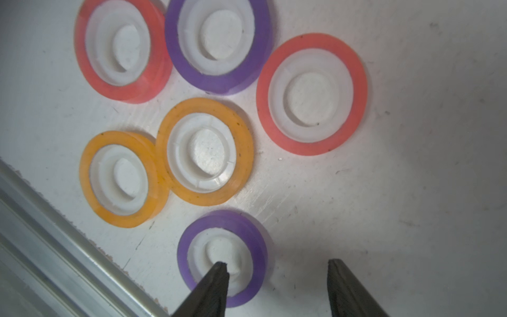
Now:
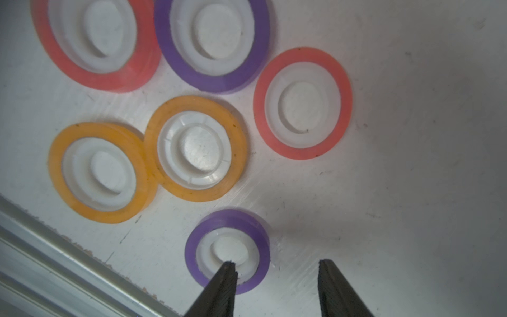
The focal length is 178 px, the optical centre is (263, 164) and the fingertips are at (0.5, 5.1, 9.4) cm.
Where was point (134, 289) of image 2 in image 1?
[147, 299]
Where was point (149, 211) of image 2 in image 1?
[161, 217]
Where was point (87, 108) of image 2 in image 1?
[112, 120]
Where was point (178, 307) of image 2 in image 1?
out of view
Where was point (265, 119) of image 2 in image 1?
[269, 113]
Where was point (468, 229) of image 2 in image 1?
out of view
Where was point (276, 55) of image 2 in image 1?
[278, 46]
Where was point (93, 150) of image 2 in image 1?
[116, 157]
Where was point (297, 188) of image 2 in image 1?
[310, 190]
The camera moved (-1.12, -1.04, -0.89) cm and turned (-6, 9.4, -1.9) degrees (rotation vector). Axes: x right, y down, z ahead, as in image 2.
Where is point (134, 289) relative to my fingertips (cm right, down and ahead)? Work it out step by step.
Match in image 1: (147, 299)
Lens distortion: small
Without the rotation = (147, 299) rotated by (6, -9.4, 1.9) degrees = (107, 282)
Shift in x = 107 - 134 = -27 px
Pixels from centre = 107 - 263 = -156 px
Depth = (focal length × move right - pixels from centre × move ahead) / shift = (178 × (-1.12) - (-156) × (-0.89)) / (-27) = (-199.36 - 138.84) / (-27) = -338.2 / (-27) = 12.5 cm
Right of the camera ≈ -9.2 cm
Down from the camera ≈ 8.2 cm
Offset = (right, down, depth) - fingertips = (-9.2, 8.2, 12.5) - (0.5, 5.1, 9.4) = (-9.7, 3.1, 3.1) cm
Is that point where the fingertips would close? no
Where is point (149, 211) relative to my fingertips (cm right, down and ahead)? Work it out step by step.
Match in image 1: (161, 217)
Lens distortion: small
Without the rotation = (161, 217) rotated by (6, -9.4, 1.9) degrees = (120, 198)
Shift in x = 120 - 149 = -29 px
Pixels from centre = 120 - 263 = -143 px
Depth = (focal length × move right - pixels from centre × move ahead) / shift = (178 × (-1.12) - (-143) × (-0.89)) / (-29) = (-199.36 - 127.27) / (-29) = -326.63 / (-29) = 11.3 cm
Right of the camera ≈ -7.4 cm
Down from the camera ≈ 2.8 cm
Offset = (right, down, depth) - fingertips = (-7.4, 2.8, 11.3) - (0.5, 5.1, 9.4) = (-7.9, -2.3, 1.9) cm
Is that point where the fingertips would close? no
